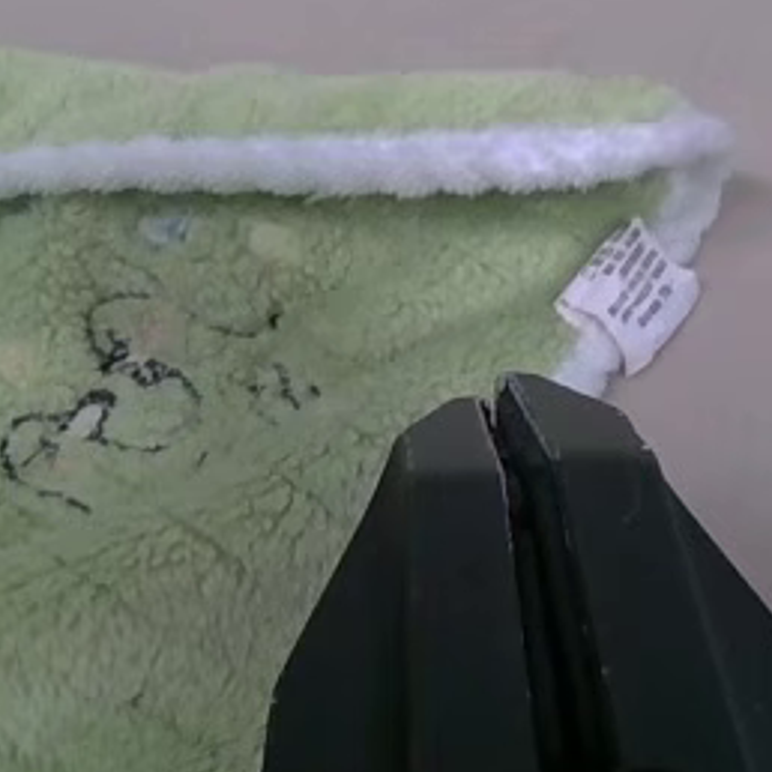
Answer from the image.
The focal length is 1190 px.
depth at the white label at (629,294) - 17.9 cm
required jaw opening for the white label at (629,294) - 1.7 cm
